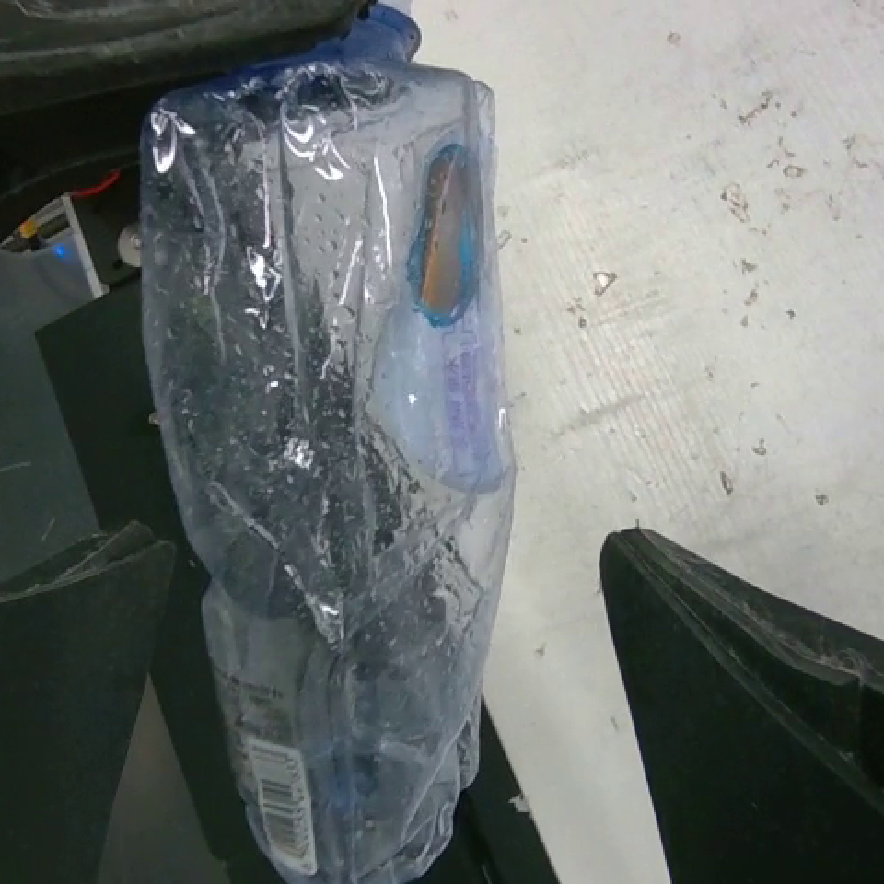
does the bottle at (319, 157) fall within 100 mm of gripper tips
Yep.
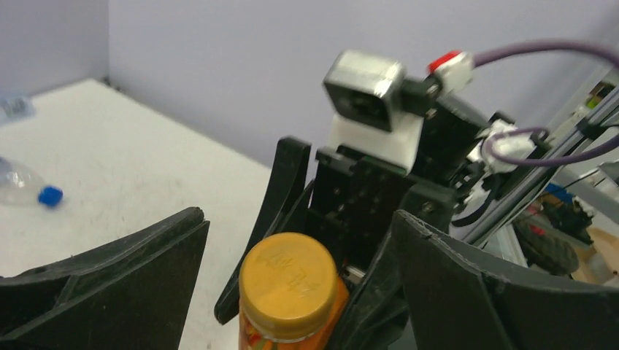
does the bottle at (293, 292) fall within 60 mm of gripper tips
Yep.
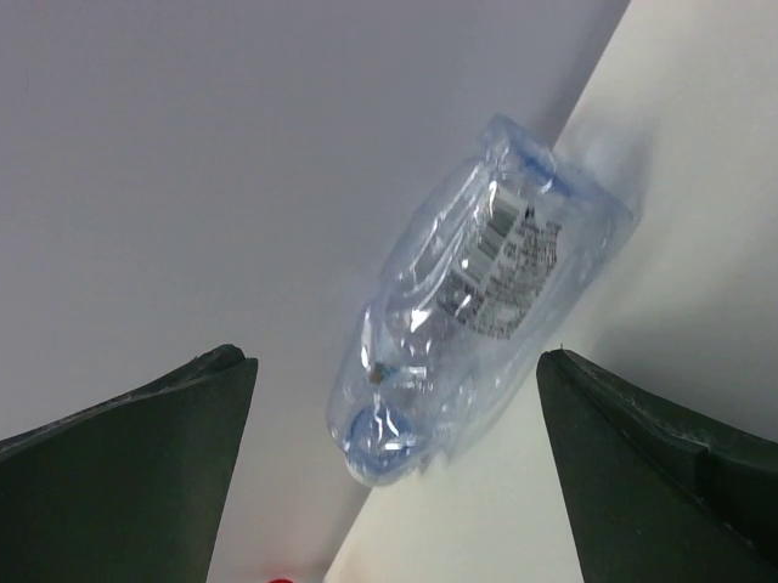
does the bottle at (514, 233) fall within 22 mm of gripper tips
Nope.
